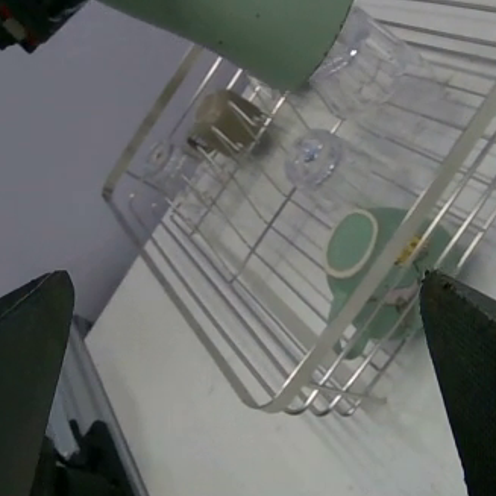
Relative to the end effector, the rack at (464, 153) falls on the right.
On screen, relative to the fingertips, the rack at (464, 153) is higher.
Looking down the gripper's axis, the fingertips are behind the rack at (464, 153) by 156 millimetres.
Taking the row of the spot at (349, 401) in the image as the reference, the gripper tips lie above it.
